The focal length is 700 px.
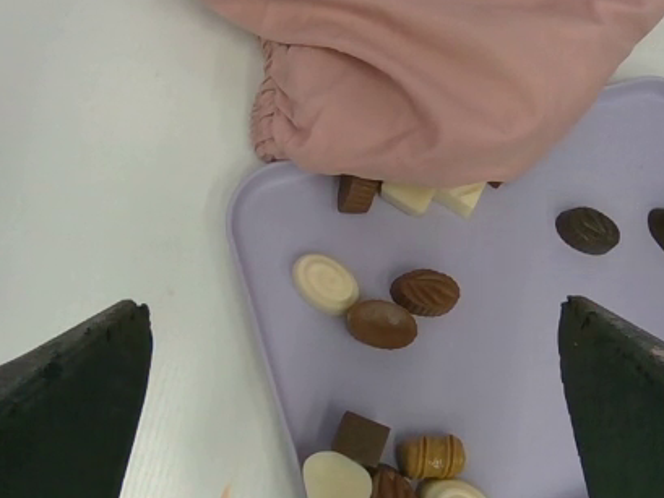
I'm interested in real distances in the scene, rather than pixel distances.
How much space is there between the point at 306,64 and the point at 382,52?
3.9cm

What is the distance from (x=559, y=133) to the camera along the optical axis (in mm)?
373

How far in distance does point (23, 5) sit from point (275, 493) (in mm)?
293

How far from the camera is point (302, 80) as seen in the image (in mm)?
348

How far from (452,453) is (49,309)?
0.688 feet

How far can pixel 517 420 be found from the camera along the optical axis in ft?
1.212

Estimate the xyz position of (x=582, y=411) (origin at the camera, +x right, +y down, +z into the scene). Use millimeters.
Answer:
(47, 31, 131)

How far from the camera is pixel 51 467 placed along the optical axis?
0.338 ft

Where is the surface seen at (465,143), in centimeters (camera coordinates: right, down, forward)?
(6.5, -5.2, 34.0)

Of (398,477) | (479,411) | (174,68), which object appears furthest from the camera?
(174,68)

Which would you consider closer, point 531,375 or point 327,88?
point 327,88

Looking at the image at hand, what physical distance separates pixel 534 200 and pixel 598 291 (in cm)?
6.3

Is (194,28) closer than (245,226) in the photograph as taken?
No

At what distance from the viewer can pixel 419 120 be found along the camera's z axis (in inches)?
13.42

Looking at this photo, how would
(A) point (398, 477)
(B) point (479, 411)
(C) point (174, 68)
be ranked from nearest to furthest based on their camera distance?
(A) point (398, 477) < (B) point (479, 411) < (C) point (174, 68)

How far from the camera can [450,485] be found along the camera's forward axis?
1.129ft

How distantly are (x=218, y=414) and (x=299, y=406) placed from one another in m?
0.040

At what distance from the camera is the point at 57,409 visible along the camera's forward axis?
0.344 ft

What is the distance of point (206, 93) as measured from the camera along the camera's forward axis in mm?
391

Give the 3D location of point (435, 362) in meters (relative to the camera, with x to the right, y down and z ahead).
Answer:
(0.055, 0.060, 0.371)

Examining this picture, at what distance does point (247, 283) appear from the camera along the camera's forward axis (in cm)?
36.4

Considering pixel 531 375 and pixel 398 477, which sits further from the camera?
pixel 531 375

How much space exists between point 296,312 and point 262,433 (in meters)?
0.063
